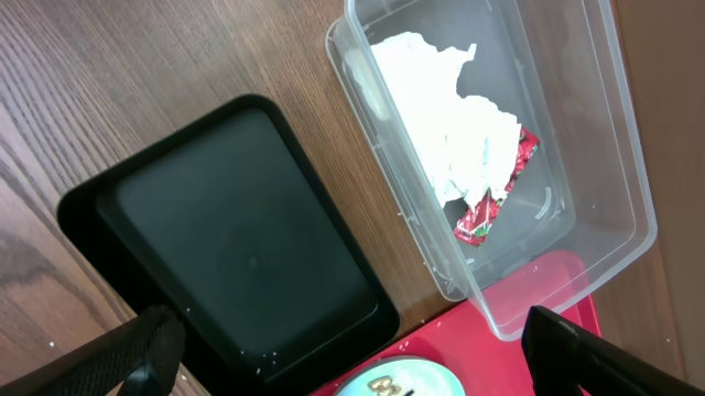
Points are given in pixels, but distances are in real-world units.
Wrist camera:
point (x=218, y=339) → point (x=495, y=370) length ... 34.1 centimeters
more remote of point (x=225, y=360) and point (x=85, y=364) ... point (x=225, y=360)
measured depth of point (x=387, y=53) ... 31.5 centimeters
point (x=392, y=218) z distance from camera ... 37.6 centimeters
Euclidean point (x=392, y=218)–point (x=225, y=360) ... 22.4 centimeters
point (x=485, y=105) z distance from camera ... 34.2 centimeters
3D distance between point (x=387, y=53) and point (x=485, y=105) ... 10.7 centimeters
